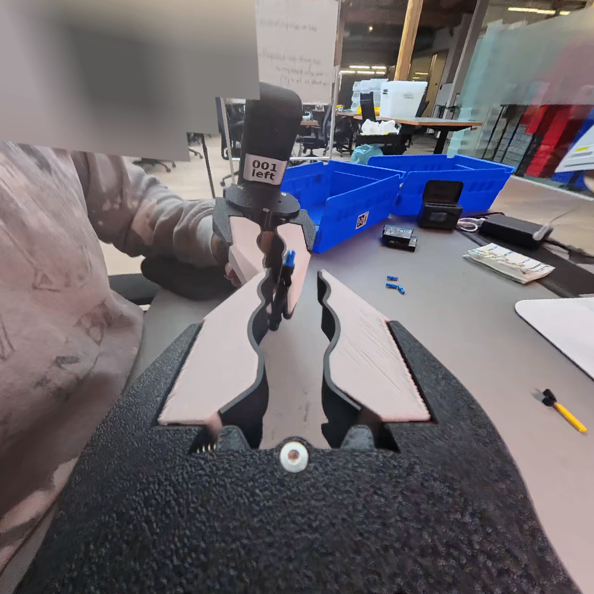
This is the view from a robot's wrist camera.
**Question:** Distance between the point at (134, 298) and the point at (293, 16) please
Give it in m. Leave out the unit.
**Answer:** 2.436

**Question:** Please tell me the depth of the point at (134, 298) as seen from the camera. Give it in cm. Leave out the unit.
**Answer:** 45.8

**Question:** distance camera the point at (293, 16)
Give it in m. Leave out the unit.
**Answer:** 1.794

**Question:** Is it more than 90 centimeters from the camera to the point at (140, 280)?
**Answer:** No.

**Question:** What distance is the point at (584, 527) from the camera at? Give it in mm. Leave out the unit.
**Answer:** 161

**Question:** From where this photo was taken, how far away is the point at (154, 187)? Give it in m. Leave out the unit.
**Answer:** 0.384

